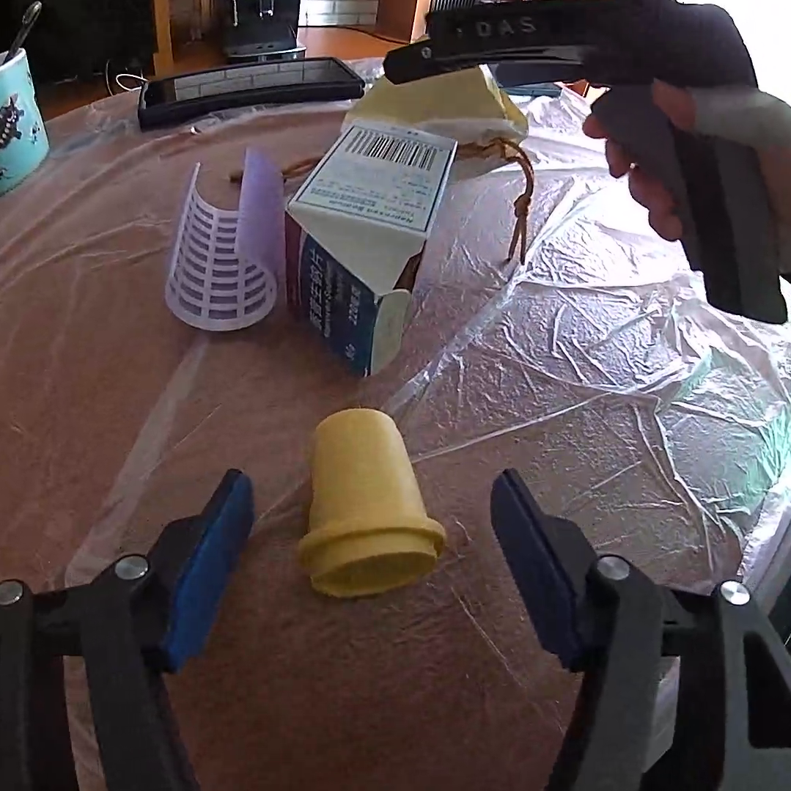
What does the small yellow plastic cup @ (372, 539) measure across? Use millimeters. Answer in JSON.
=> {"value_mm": 28}
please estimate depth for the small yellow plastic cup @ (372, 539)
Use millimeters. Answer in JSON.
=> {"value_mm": 91}
